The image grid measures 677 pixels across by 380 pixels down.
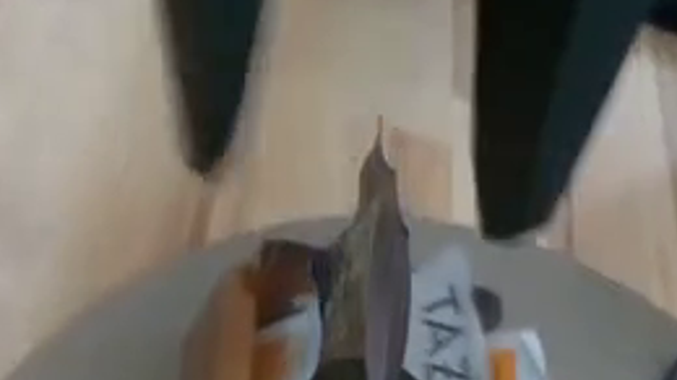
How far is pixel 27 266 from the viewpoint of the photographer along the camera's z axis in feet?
0.822

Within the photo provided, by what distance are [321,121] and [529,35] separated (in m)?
0.213

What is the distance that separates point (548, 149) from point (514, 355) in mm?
118

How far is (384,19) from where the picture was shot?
0.379m

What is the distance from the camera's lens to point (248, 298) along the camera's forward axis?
21.8cm

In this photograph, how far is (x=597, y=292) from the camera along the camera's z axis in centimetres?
33.7

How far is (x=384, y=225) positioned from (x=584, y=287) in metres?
0.234

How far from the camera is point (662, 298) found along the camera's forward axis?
35.2cm

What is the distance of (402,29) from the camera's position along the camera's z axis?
0.380 m

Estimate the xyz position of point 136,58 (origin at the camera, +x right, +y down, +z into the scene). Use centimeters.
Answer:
(-7.5, -4.8, 31.2)

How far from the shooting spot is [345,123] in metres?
0.335

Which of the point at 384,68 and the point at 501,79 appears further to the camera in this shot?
the point at 384,68

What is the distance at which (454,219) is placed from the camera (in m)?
0.330

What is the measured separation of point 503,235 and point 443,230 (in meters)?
0.213

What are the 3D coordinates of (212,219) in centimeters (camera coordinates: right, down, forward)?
(-4.3, 1.0, 28.6)

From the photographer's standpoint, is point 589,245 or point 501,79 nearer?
point 501,79

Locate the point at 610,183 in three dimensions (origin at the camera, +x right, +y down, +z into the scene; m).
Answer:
(0.118, -0.002, 0.380)

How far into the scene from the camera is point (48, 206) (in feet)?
0.867

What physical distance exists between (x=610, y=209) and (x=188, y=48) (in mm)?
305

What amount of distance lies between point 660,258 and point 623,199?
0.099 ft
